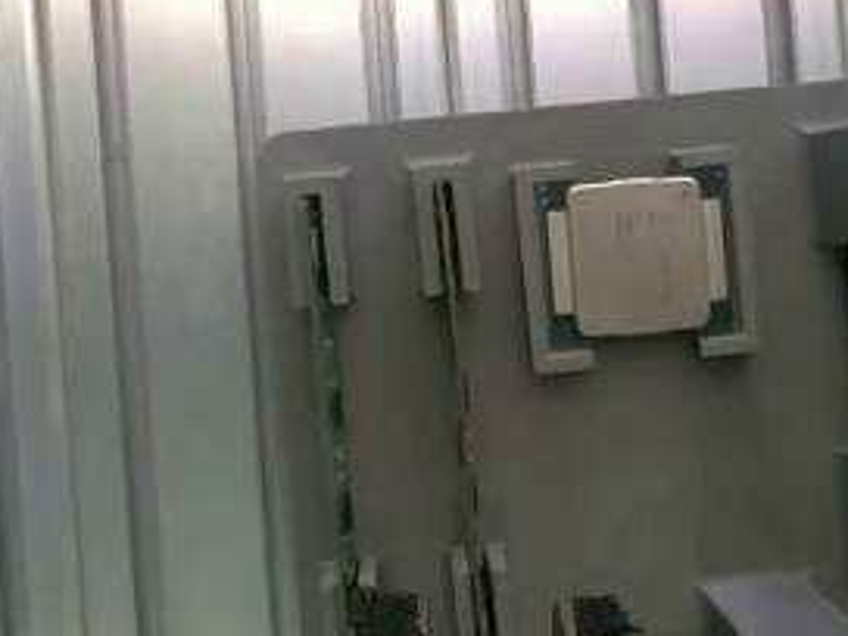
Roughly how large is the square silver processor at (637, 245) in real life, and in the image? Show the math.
True size ≈ 4.3 cm
Edges: (630, 179), (646, 331)
Apparent size = √((646 - 630)² + (331 - 179)²) = 153 px
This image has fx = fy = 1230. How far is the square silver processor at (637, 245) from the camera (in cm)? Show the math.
Depth = focal length × true size / apparent size = 1230 × 4.3 / 153 = 34.6 cm
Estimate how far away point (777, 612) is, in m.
0.33
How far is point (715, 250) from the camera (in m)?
0.35
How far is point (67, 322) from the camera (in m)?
0.36
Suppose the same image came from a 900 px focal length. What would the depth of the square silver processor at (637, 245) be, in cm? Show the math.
Depth = focal length × true size / apparent size = 900 × 4.3 / 153 = 25.3 cm
